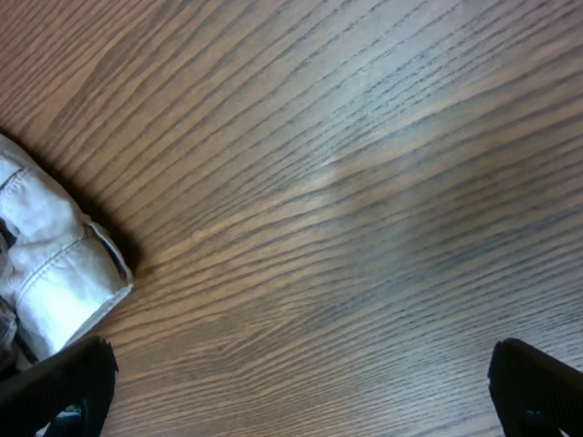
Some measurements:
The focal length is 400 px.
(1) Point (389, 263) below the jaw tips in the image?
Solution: no
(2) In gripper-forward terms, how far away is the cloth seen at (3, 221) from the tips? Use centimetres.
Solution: ~14.4 centimetres
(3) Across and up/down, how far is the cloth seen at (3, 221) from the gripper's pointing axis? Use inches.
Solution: left by 7.1 inches and down by 1.4 inches
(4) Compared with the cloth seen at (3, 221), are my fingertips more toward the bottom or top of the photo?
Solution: bottom
